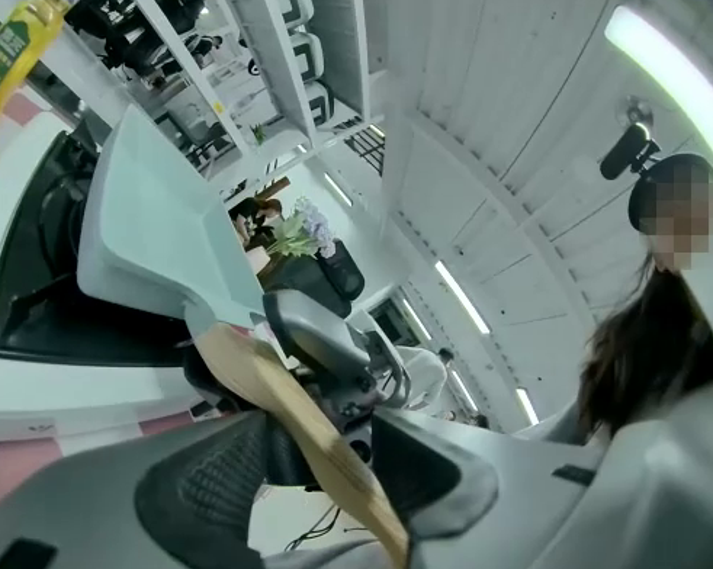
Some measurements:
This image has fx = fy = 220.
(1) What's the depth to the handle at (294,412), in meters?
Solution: 0.086m
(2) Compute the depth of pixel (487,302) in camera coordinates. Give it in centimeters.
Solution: 301.9cm
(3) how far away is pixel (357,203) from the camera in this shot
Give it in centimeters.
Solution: 458.2cm
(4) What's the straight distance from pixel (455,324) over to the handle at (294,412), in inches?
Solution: 178.2in
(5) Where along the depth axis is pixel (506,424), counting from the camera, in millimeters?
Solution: 3767mm
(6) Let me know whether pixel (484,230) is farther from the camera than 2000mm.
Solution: Yep
